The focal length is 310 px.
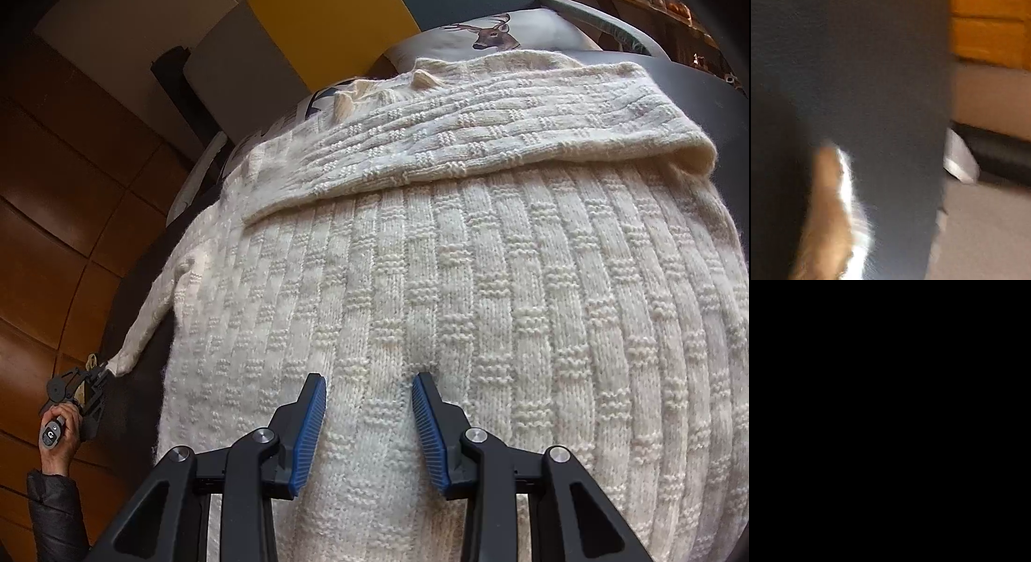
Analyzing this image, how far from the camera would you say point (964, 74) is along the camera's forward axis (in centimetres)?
130.3

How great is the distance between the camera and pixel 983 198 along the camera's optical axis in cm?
92.3

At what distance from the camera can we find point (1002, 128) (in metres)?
1.191

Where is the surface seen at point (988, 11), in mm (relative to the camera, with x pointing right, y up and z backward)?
(332, 436, -909)

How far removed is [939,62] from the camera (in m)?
0.398

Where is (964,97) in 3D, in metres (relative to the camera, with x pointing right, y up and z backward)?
(0.313, 0.192, -1.270)

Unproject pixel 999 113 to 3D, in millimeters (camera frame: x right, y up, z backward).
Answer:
(449, 127, -1210)

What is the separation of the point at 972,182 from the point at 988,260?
249 mm

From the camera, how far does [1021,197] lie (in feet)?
3.010

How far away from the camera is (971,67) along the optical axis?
130.4cm

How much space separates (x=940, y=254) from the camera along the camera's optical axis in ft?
2.934

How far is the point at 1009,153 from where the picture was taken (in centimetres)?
97.7

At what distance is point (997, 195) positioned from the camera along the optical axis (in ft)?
3.025
